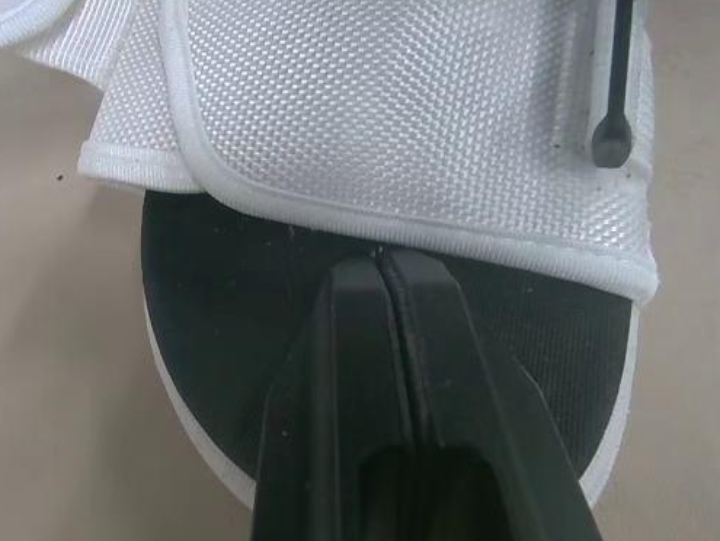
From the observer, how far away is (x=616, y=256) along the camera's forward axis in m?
0.084

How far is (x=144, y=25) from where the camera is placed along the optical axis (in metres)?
0.108

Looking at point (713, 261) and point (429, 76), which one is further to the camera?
point (713, 261)

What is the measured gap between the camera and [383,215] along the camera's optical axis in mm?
90

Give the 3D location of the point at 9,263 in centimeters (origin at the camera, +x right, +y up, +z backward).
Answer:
(-10.1, 0.2, -15.9)

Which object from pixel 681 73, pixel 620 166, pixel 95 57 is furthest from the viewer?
pixel 681 73

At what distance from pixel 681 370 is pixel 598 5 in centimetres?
6.8

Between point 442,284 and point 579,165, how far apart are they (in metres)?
0.028

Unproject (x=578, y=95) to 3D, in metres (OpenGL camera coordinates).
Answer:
(0.034, 0.027, -0.088)

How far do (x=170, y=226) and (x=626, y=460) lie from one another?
94mm

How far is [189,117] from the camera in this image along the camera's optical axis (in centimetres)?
9.3

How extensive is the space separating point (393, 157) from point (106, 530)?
0.300ft

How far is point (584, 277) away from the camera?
86mm

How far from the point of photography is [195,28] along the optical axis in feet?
0.323

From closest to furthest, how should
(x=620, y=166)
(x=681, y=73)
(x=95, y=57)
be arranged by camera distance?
(x=620, y=166) < (x=95, y=57) < (x=681, y=73)

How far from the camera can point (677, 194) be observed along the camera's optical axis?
0.132 m

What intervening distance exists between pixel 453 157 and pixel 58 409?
0.347 feet

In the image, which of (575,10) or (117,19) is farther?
(117,19)

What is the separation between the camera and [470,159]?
88 millimetres

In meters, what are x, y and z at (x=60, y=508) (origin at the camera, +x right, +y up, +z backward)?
(-0.063, -0.050, -0.117)

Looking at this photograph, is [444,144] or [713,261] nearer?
[444,144]

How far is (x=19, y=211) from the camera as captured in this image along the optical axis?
6.71 inches

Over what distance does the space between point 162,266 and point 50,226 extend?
0.079 metres
